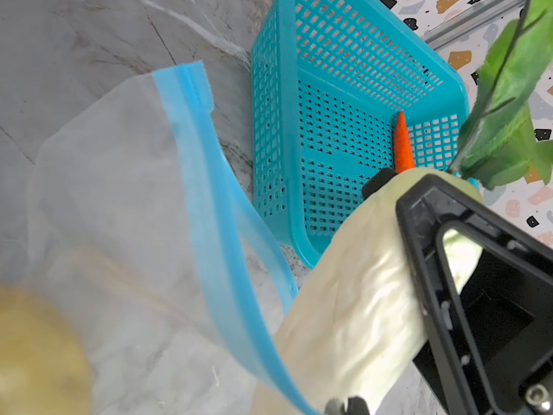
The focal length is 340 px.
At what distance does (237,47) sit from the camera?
37.1 cm

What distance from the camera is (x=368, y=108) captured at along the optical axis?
491 millimetres

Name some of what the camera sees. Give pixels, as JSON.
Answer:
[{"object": "blue zipper", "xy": [209, 180]}]

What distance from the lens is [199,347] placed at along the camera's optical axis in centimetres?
29.5

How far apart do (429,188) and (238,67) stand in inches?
12.32

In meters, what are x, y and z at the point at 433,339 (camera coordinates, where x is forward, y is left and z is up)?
(0.095, -0.047, -0.037)

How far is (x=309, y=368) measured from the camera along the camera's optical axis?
0.349 ft

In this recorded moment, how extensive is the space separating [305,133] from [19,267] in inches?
10.88

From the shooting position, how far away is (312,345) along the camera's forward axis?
0.357 ft

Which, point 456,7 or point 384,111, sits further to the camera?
point 456,7

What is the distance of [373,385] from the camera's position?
0.325 ft

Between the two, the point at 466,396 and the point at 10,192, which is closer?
the point at 466,396

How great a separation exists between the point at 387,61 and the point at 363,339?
40.0 cm

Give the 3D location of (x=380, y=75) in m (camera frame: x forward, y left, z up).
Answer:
(0.443, -0.139, 0.162)

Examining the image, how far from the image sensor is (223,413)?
0.971 feet

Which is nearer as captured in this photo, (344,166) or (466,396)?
(466,396)

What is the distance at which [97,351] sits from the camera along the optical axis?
0.255 meters

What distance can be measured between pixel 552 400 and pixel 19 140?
12.06 inches
